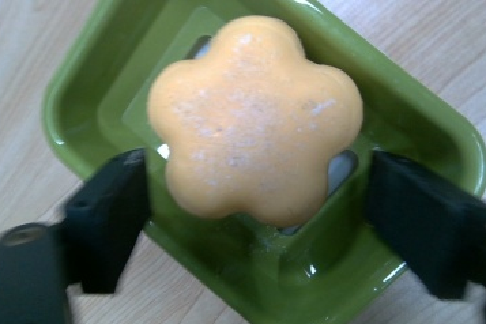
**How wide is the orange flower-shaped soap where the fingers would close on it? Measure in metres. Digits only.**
0.056

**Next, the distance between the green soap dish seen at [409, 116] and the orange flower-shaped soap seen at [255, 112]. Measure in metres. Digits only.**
0.049

